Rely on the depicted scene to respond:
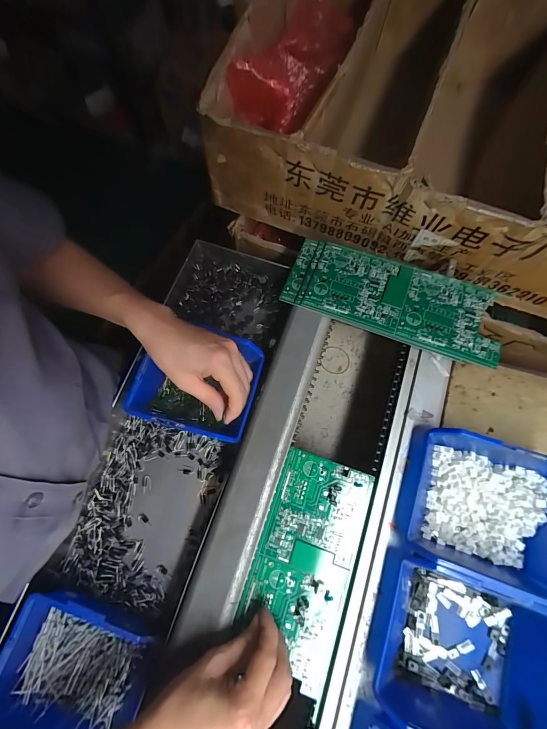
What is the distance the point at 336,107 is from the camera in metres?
0.402

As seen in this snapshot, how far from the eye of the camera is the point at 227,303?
0.454 metres

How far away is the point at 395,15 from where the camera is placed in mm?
522

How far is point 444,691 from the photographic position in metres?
0.304

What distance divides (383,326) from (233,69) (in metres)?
0.342

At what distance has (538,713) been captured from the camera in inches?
11.07

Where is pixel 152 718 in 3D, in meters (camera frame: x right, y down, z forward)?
(-0.091, 0.264, 0.247)

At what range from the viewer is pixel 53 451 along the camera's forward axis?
0.237 m

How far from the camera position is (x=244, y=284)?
1.507ft

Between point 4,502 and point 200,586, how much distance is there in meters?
0.195

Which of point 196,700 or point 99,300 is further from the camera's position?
point 99,300

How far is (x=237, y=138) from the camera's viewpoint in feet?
1.174

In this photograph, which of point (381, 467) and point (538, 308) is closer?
point (381, 467)

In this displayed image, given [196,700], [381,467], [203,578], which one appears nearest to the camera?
[196,700]

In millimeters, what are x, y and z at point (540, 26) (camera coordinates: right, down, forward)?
(366, -466, 462)

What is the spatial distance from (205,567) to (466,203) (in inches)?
17.30

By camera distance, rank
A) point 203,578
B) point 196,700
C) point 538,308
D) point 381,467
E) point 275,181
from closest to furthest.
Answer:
point 196,700
point 203,578
point 381,467
point 275,181
point 538,308

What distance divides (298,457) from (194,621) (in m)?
0.179

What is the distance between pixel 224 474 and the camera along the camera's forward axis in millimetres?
395

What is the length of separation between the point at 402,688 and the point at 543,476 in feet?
0.754

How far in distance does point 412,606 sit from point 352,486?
11.8 cm

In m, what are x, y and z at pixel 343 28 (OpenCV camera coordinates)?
(0.089, -0.430, 0.419)
